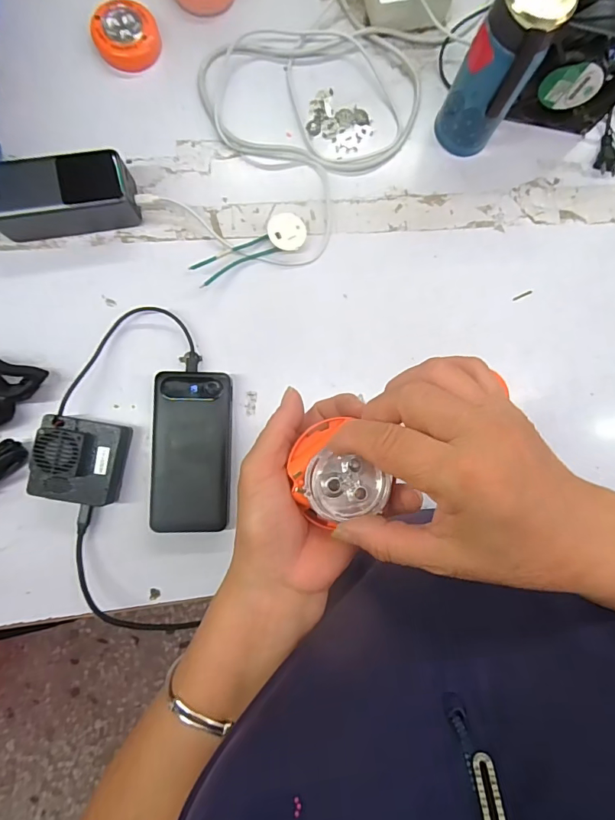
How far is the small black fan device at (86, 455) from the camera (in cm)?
42.4
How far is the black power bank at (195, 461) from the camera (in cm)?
44.4
